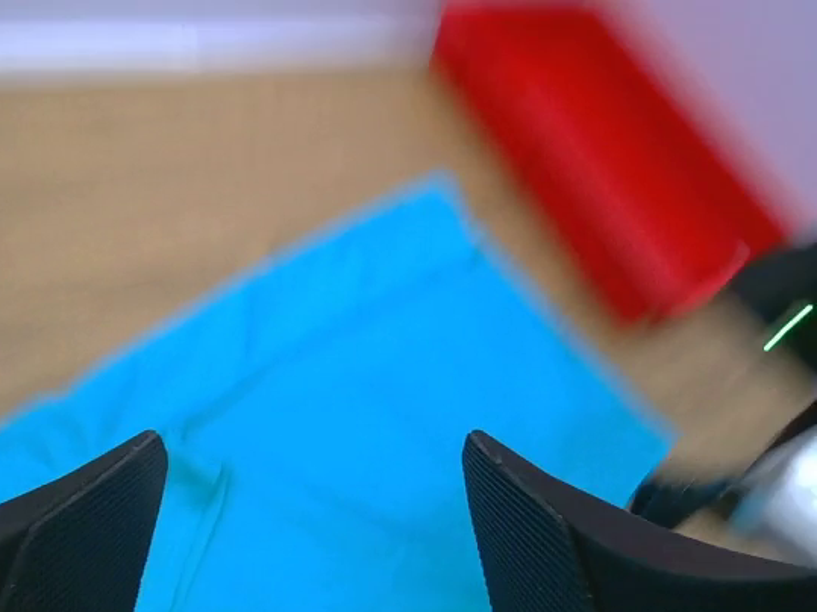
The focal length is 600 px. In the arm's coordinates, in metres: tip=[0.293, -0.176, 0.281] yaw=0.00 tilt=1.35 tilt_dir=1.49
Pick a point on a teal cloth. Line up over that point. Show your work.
Teal cloth: at (313, 594)
Going straight down, the gripper lands at: (195, 580)
Error right in the picture ≈ 0.079 m
Error up in the picture ≈ -0.006 m
Picture right, in the arm's axes = (cos(yaw), sin(yaw)) = (cos(0.00), sin(0.00)) = (1.000, 0.000)
Picture up, in the arm's axes = (-sin(yaw), cos(yaw)) = (0.000, 1.000)
Move = error right * picture right + error up * picture up = 0.079 * (1.000, 0.000) + (-0.006) * (0.000, 1.000) = (0.079, -0.006) m
Goal = tip + move = (0.293, -0.176) + (0.079, -0.006) = (0.372, -0.182) m
Length of the move = sqrt(0.079^2 + (-0.006)^2) = 0.079 m
Lined up before moving (within 0.02 m)? 0.079 >= 0.02, so no
